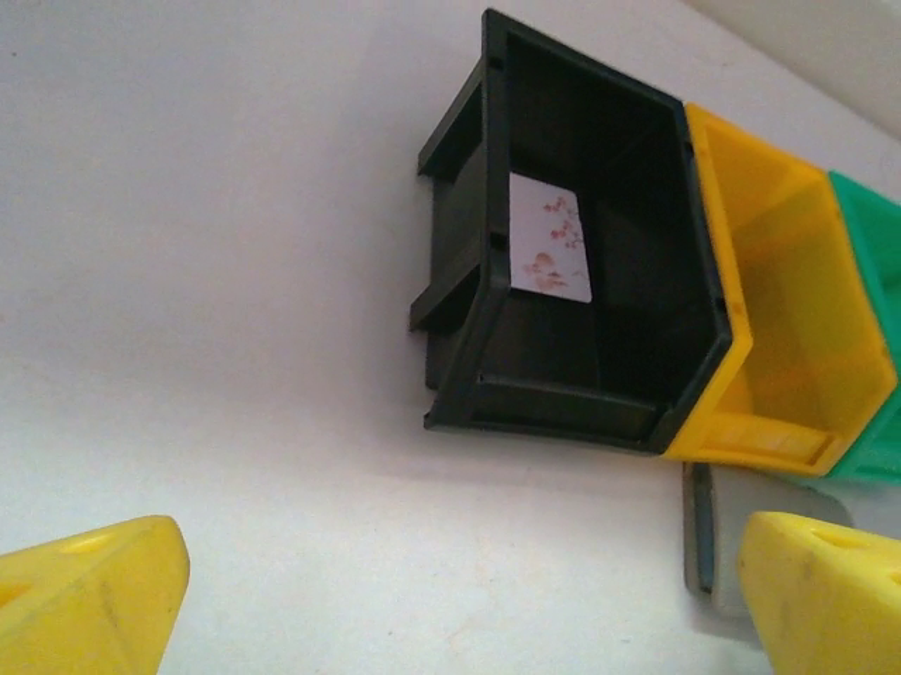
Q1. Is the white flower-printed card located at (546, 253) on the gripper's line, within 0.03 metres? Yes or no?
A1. No.

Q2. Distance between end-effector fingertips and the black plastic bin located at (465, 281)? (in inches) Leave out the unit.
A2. 5.0

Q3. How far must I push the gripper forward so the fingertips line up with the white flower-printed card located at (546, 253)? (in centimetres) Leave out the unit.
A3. 22.2

